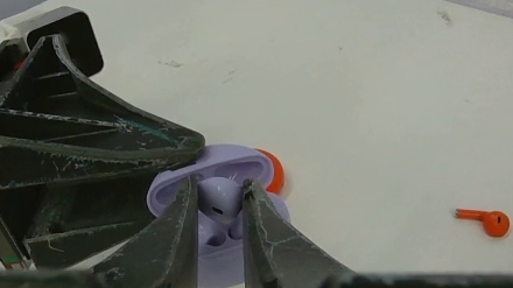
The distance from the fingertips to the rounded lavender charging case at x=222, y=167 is 14 mm.
